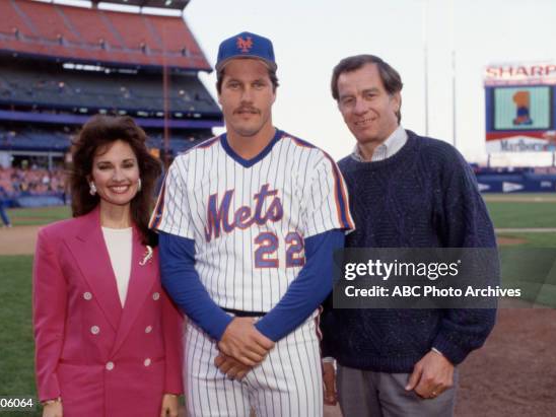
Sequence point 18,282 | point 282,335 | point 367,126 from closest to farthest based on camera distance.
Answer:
point 282,335
point 367,126
point 18,282

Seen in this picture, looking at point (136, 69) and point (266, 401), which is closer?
point (266, 401)

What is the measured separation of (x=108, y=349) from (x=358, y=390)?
40.2 inches

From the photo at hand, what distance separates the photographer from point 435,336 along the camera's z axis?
215cm

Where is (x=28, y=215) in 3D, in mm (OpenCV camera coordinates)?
(-10213, 291, 22606)

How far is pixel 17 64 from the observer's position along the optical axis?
44.4 metres

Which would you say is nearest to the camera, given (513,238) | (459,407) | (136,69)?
(459,407)

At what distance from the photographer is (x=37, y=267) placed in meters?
2.21

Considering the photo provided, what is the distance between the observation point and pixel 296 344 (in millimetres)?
2020

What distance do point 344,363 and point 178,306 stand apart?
715mm

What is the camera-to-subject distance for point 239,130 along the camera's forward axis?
2.07 meters

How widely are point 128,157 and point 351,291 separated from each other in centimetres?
109

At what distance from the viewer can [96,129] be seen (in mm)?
2282

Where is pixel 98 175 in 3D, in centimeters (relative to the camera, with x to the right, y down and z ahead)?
(-75, -14, 231)

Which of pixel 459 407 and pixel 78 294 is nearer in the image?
pixel 78 294

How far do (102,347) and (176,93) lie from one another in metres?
48.7

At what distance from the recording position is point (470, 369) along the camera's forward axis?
4425mm

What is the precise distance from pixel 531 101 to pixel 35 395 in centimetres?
3903

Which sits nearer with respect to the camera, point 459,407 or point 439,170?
point 439,170

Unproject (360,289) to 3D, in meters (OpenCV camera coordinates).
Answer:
(0.33, 0.32, 2.19)

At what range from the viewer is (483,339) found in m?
2.07

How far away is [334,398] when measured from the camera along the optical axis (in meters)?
2.51

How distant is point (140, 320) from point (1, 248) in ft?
37.8
